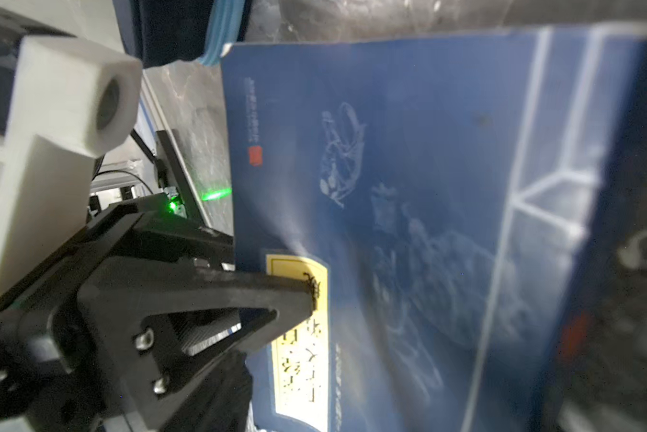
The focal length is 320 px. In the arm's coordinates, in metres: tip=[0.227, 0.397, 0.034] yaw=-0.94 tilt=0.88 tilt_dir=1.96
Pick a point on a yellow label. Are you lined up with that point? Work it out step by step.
Yellow label: pixel (303, 347)
Where the gripper would land if it went straight down: (403, 337)
Error right in the picture ≈ -0.054 m
Error up in the picture ≈ -0.037 m
Picture right, in the arm's axes = (cos(yaw), sin(yaw)) = (cos(-0.94), sin(-0.94)) = (0.590, -0.808)
Picture up, in the arm's axes = (-sin(yaw), cos(yaw)) = (0.808, 0.590)
Move = error right × picture right + error up × picture up = -0.054 × (0.590, -0.808) + (-0.037) × (0.808, 0.590) = (-0.062, 0.022) m
Goal = tip + move = (0.227, 0.397) + (-0.062, 0.022) = (0.165, 0.419) m
Distance to move = √((-0.062)² + 0.022²) = 0.066 m
Lined up (within 0.02 m)? 0.066 ≥ 0.02, so no
